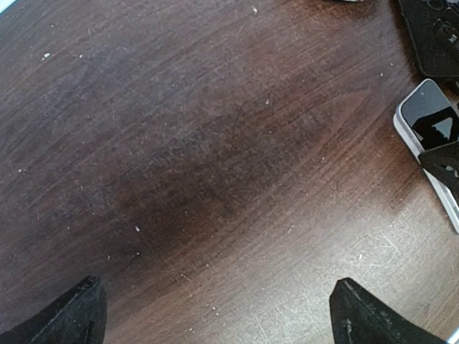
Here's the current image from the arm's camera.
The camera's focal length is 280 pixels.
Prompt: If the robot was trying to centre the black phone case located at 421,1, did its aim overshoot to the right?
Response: no

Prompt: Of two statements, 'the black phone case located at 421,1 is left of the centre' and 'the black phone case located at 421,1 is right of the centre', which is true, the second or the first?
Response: the second

